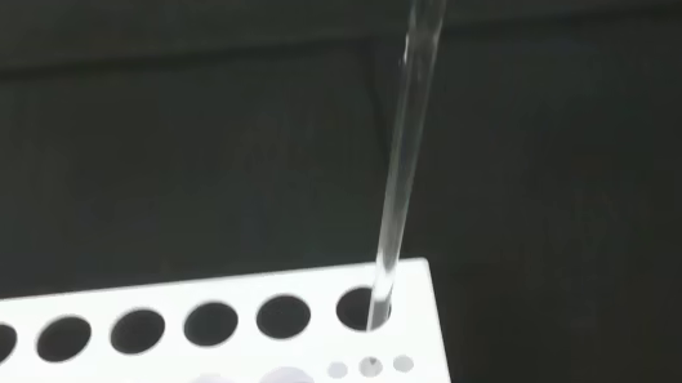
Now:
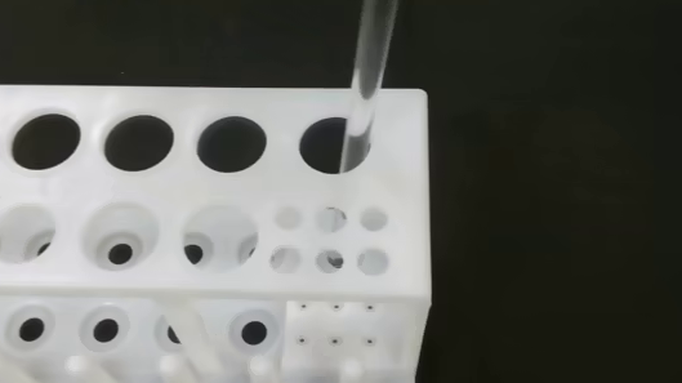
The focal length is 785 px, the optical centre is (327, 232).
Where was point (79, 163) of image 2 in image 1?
[167, 344]
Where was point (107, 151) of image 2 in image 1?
[186, 333]
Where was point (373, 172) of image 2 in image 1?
[397, 326]
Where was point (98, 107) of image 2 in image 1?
[176, 299]
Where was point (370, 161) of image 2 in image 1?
[393, 318]
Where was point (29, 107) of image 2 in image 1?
[121, 307]
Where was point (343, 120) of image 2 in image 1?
[369, 289]
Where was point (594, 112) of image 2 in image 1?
[557, 253]
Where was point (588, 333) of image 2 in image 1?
out of view
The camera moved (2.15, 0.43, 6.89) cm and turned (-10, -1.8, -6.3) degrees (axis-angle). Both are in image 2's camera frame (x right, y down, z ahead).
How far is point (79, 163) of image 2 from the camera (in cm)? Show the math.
In image 1: (167, 344)
Lens distortion: small
Corrected for the turn = (167, 344) rotated by (10, 1.8, 6.3) degrees = (190, 190)
Parallax in x = 190 − 79 = 111 px
Pixels from centre = 190 − 327 = -137 px
Depth = (focal length × move right − pixels from centre × move ahead) / parallax = (785 × 2.15 − (-137) × 6.89) / 111 = (1687.75 − (-943.93)) / 111 = 2631.68 / 111 = 23.7 cm
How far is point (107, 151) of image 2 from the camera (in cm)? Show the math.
In image 1: (186, 333)
Lens distortion: small
Corrected for the turn = (186, 333) rotated by (10, 1.8, 6.3) degrees = (209, 181)
Parallax in x = 209 − 107 = 102 px
Pixels from centre = 209 − 327 = -118 px
Depth = (focal length × move right − pixels from centre × move ahead) / parallax = (785 × 2.15 − (-118) × 6.89) / 102 = (1687.75 − (-813.02)) / 102 = 2500.77 / 102 = 24.5 cm
